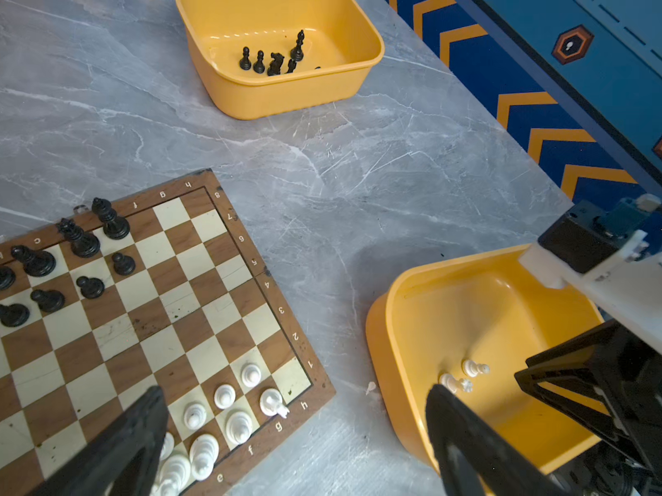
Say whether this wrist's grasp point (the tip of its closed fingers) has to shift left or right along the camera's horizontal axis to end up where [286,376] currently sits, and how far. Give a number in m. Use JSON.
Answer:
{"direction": "left", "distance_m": 0.027}

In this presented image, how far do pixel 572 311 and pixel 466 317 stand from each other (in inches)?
4.34

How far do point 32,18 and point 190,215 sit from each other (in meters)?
0.312

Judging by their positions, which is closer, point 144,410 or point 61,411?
point 144,410

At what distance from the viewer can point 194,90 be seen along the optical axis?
325 mm

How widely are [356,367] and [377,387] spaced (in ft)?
0.087

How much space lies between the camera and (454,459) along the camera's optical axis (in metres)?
0.088

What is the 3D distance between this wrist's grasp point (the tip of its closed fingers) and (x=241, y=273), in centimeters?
17.6

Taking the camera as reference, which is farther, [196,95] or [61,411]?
[196,95]

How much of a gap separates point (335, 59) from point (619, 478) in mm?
572

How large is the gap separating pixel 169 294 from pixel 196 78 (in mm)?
265

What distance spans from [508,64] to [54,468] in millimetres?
758

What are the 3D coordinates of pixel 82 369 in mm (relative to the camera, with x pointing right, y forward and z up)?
(-183, 185, -84)

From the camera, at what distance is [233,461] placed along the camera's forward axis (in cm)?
20.3

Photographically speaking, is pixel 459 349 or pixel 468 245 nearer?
pixel 459 349

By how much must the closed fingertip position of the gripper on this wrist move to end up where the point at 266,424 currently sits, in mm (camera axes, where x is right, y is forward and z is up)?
(-40, 125, -82)

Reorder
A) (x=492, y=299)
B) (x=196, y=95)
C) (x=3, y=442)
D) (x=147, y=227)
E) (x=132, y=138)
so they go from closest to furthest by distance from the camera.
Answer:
(x=3, y=442)
(x=147, y=227)
(x=132, y=138)
(x=196, y=95)
(x=492, y=299)

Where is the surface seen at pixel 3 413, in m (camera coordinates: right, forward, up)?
(-0.219, 0.162, -0.104)

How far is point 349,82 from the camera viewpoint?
0.368 meters

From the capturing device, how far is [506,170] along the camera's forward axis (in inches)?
18.87

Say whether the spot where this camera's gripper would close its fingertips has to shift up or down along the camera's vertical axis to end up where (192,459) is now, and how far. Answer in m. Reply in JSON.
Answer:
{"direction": "down", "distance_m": 0.090}

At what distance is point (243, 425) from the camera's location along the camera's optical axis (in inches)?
8.11

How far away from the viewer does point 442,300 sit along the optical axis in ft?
1.107

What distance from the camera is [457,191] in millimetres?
421

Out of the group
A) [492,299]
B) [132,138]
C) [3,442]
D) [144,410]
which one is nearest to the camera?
[144,410]

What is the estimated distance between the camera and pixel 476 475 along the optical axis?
3.38 inches

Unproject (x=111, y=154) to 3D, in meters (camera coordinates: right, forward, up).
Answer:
(-0.229, 0.261, 0.091)
